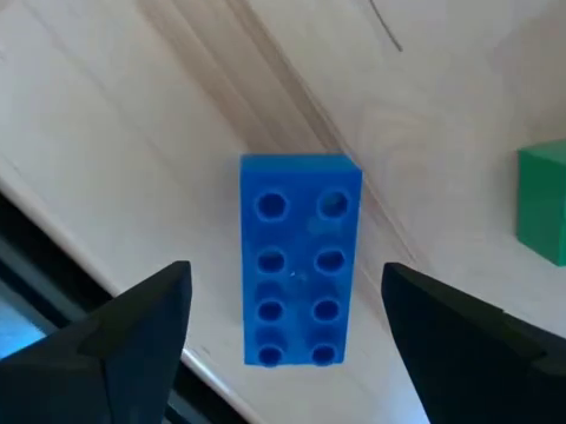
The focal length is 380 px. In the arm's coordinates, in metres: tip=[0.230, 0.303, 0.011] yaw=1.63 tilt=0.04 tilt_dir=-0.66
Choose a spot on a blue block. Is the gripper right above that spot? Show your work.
Blue block: at (297, 262)
Where the gripper would land: (293, 273)
Offset right in the picture ~ 0.000 m
Offset up in the picture ~ 0.007 m
Picture right, in the arm's axes = (cos(yaw), sin(yaw)) = (cos(1.63), sin(1.63)) = (-0.059, 0.998)
Picture up, in the arm's axes = (-sin(yaw), cos(yaw)) = (-0.998, -0.059)
Move = offset right * picture right + offset up * picture up = 0.000 * (-0.059, 0.998) + 0.007 * (-0.998, -0.059) = (-0.007, 0.000) m
New position = tip + move = (0.230, 0.303) + (-0.007, 0.000) = (0.223, 0.303) m
Length of the move = sqrt((-0.007)**2 + 0.000**2) = 0.007 m
Lined up (within 0.02 m)? 0.007 < 0.02, so yes
